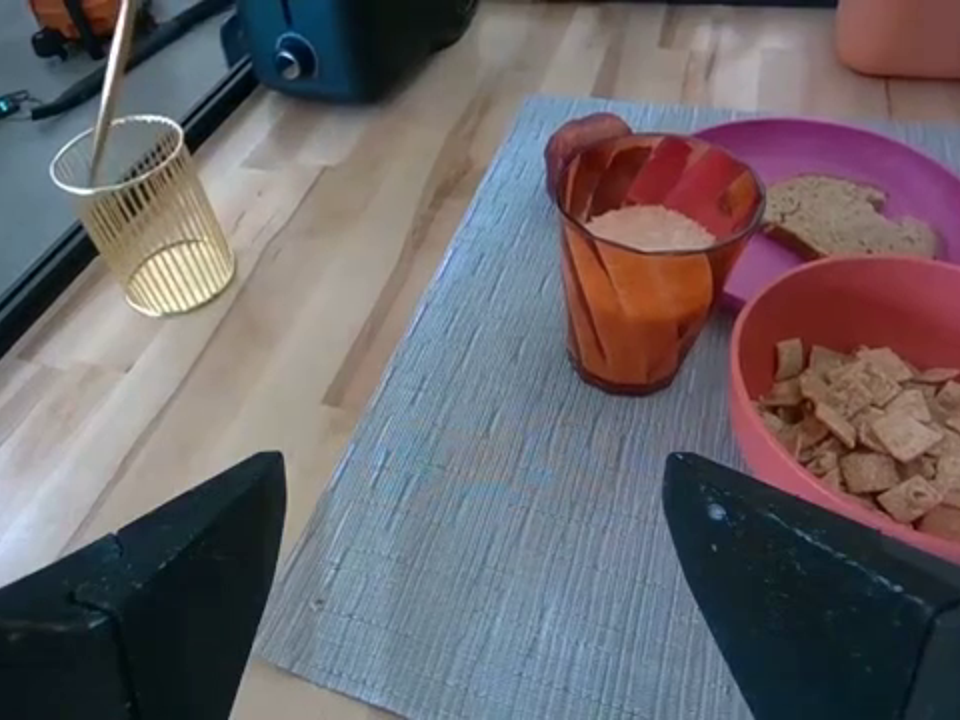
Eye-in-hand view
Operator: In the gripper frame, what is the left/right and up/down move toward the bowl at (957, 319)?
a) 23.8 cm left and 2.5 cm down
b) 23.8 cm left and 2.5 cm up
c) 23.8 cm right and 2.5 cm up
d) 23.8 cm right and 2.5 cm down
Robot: d
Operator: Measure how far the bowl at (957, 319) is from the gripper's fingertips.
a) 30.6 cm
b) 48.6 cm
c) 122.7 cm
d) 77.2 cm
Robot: a
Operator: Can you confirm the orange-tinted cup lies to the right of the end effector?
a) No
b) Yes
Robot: b
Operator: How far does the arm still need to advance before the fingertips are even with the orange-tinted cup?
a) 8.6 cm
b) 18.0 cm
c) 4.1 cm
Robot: b
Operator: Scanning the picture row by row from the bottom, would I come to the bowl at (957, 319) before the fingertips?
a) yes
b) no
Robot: b
